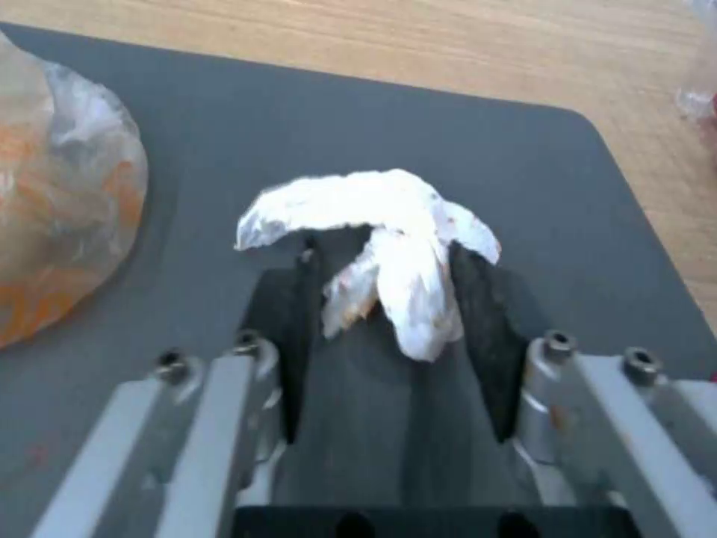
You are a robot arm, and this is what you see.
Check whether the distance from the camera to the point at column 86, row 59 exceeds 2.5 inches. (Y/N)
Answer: Y
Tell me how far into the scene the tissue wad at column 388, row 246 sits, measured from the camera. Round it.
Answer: 5 inches
